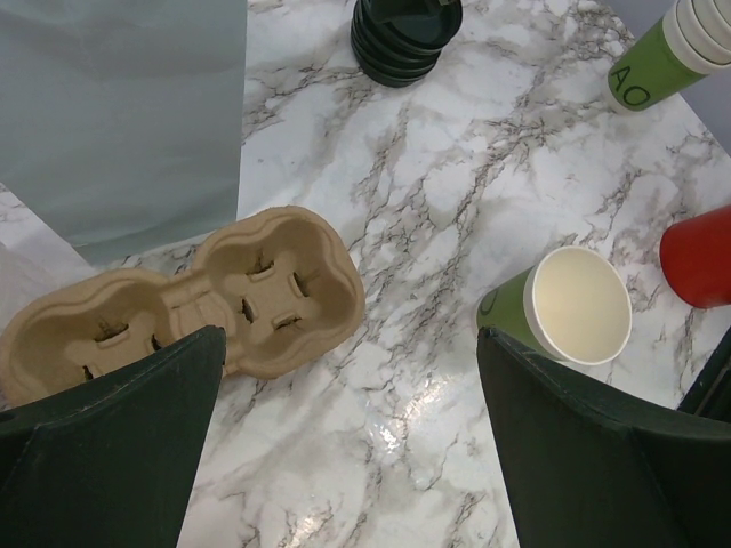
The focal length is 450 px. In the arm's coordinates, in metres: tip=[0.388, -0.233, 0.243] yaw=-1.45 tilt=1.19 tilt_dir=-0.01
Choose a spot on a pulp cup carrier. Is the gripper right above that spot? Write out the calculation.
Pulp cup carrier: at (193, 298)
Spot straight below the gripper: (286, 374)
Error right in the picture ≈ -0.062 m
Error up in the picture ≈ 0.046 m
Picture right, in the arm's axes = (cos(yaw), sin(yaw)) = (cos(-1.45), sin(-1.45)) = (0.121, -0.993)
Picture up, in the arm's axes = (-sin(yaw), cos(yaw)) = (0.993, 0.121)
Move = error right × picture right + error up × picture up = -0.062 × (0.121, -0.993) + 0.046 × (0.993, 0.121) = (0.038, 0.067) m
Goal = tip + move = (0.388, -0.233) + (0.038, 0.067) = (0.426, -0.166) m
Length of the move = √(0.038² + 0.067²) = 0.077 m
Lined up (within 0.02 m)? 0.077 ≥ 0.02, so no
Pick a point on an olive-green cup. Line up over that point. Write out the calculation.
Olive-green cup: at (568, 308)
Spot straight below the gripper: (286, 374)
Error right in the picture ≈ 0.197 m
Error up in the picture ≈ 0.048 m
Picture right, in the arm's axes = (cos(yaw), sin(yaw)) = (cos(-1.45), sin(-1.45)) = (0.121, -0.993)
Picture up, in the arm's axes = (-sin(yaw), cos(yaw)) = (0.993, 0.121)
Move = error right × picture right + error up × picture up = 0.197 × (0.121, -0.993) + 0.048 × (0.993, 0.121) = (0.072, -0.190) m
Goal = tip + move = (0.388, -0.233) + (0.072, -0.190) = (0.460, -0.423) m
Length of the move = √(0.072² + (-0.190)²) = 0.203 m
Lined up already (within 0.02 m)? 0.203 ≥ 0.02, so no
